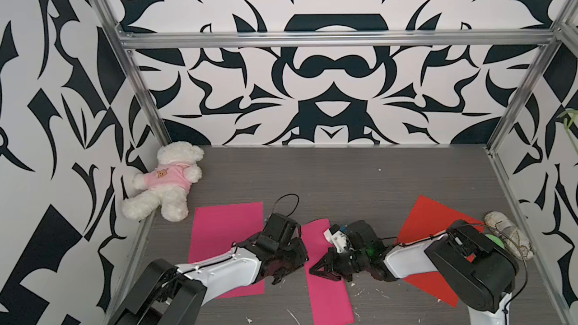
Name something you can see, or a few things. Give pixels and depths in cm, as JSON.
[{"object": "white teddy bear pink shirt", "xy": [167, 188], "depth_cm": 101.5}]
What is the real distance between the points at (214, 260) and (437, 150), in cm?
95.4
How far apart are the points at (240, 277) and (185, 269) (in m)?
0.117
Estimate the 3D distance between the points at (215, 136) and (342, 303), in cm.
74.3
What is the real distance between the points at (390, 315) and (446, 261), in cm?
38.0
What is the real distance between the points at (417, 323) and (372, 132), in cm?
65.4
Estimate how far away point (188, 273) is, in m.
0.496
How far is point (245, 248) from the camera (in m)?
0.666
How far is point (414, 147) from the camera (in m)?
1.236
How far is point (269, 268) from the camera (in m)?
0.679
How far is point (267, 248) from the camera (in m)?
0.720
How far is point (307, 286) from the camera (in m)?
0.901
